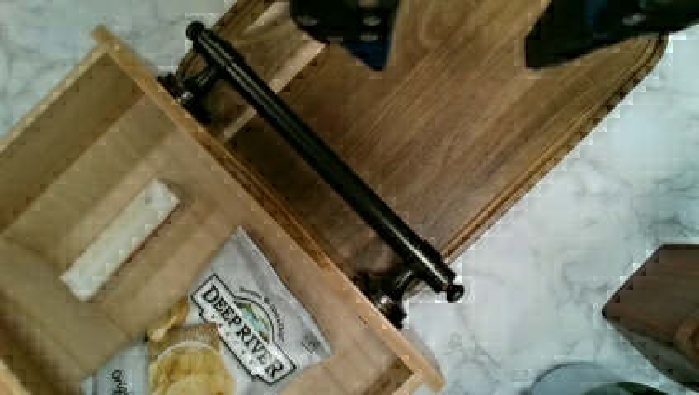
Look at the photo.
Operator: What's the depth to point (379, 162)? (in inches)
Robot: 18.2 inches
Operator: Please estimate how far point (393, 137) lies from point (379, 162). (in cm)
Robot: 2.6 centimeters
